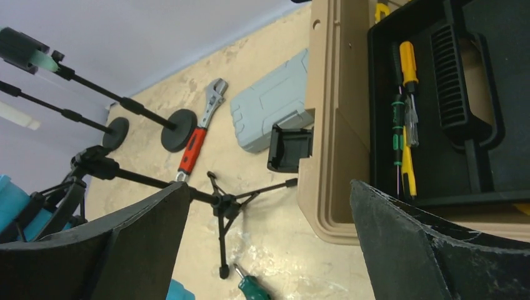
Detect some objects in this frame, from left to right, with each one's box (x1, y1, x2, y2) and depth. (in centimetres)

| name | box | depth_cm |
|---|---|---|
| black tripod | [0, 81, 129, 151] | 79.4 |
| black tripod | [0, 28, 197, 152] | 37.6 |
| black tripod | [69, 146, 298, 279] | 26.3 |
| black round base stand | [102, 117, 129, 151] | 79.5 |
| black round base stand | [161, 109, 197, 152] | 62.8 |
| red adjustable wrench | [176, 78, 228, 181] | 61.2 |
| gray plastic case | [230, 49, 314, 153] | 45.6 |
| black plastic latch | [268, 124, 313, 173] | 29.6 |
| beige plastic toolbox | [298, 0, 530, 244] | 25.9 |
| black tool tray | [368, 0, 530, 207] | 29.9 |
| green screwdriver | [392, 94, 405, 199] | 36.0 |
| yellow screwdriver | [399, 41, 419, 147] | 37.6 |
| yellow screwdriver | [401, 128, 417, 198] | 33.0 |

